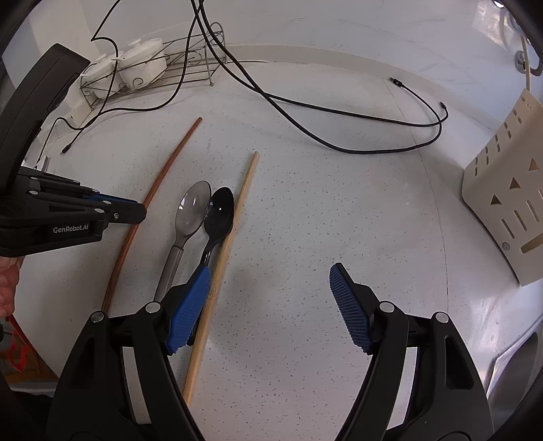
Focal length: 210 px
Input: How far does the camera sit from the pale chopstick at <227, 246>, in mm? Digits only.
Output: 160
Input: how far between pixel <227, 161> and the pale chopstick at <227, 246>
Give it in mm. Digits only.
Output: 88
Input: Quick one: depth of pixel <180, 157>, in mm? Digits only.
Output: 206
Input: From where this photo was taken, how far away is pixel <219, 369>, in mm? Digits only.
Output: 119
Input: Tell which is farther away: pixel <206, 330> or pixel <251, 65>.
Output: pixel <251, 65>
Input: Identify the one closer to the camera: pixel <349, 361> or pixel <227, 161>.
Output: pixel <349, 361>
